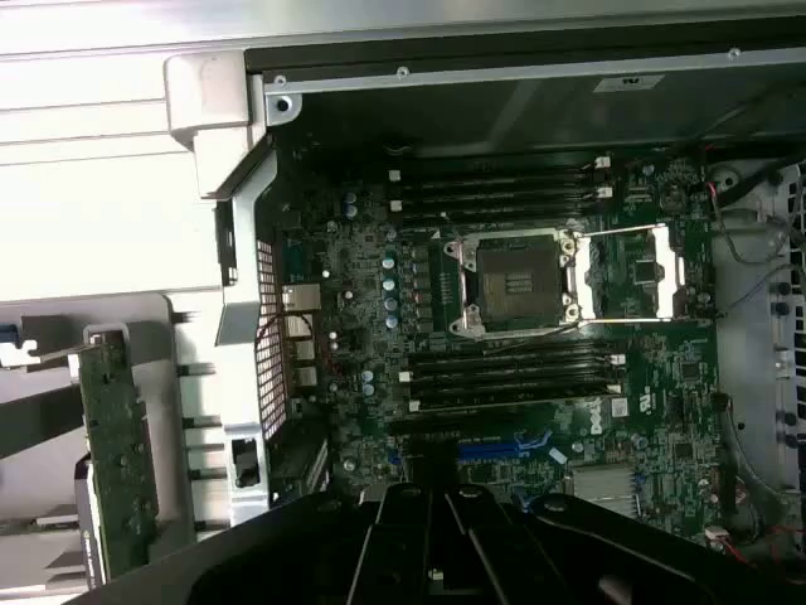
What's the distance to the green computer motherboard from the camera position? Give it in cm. 35.3
